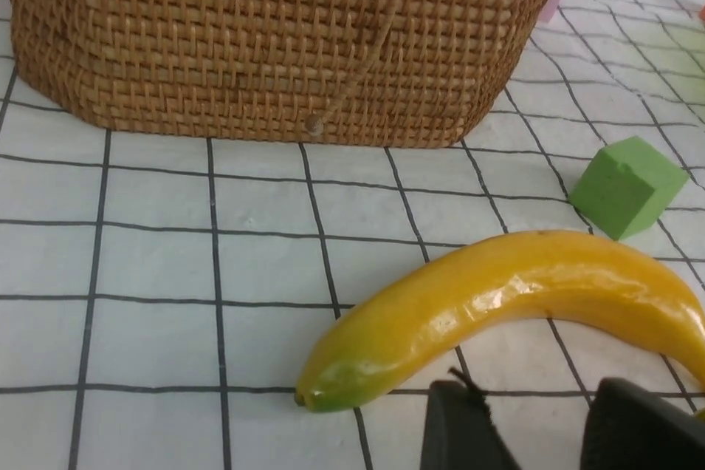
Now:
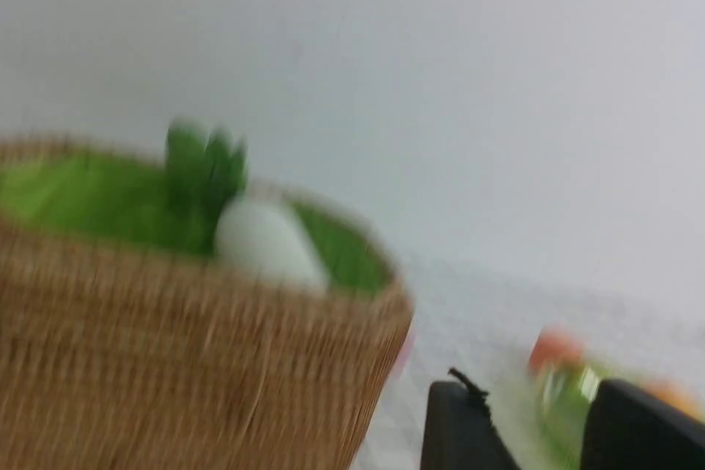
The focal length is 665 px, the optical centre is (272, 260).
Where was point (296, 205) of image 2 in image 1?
out of view
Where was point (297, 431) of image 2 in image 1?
[442, 48]
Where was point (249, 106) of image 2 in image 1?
out of view
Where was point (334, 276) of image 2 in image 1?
out of view
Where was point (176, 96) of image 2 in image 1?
out of view
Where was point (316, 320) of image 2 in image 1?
out of view
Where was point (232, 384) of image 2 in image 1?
out of view
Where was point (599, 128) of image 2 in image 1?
out of view
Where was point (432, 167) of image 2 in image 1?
out of view
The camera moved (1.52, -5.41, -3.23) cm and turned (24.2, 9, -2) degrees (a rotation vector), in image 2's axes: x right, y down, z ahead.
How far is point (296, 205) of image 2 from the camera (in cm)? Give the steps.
Same point in image 1: out of view, so can't triangulate
Depth ≈ 48.4 cm
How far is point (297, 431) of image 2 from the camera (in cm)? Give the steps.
Same point in image 1: (442, 48)
Lens distortion: small
Without the rotation = (442, 48) rotated by (-24.2, -9, 2) degrees = (330, 342)
Parallax in y = 342 − 431 = -89 px
Pixels from centre = 342 − 260 = 82 px
Depth = (focal length × move down − pixels from centre × move ahead) / parallax = (665 × (-5.41) − 82 × (-3.23)) / (-89) = (-3597.65 − (-264.86)) / (-89) = -3332.79 / (-89) = 37.4 cm
